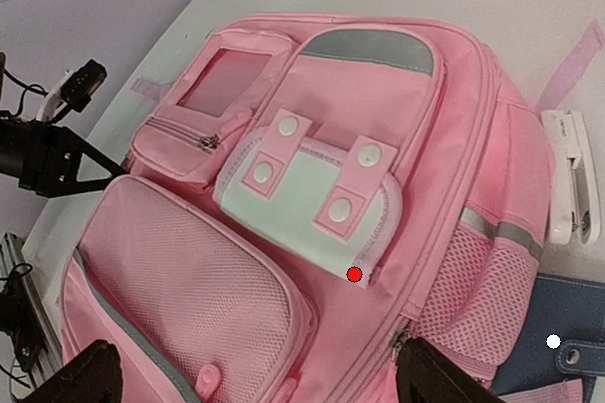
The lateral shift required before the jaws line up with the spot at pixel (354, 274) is forty-two millimetres to the right.
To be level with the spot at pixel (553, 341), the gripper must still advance forty millimetres.
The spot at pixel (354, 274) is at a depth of one hundred sixty-seven millimetres.
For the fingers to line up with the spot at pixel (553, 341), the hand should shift one hundred ninety millimetres to the right.
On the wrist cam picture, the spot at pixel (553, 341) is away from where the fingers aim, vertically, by eighty-three millimetres down.
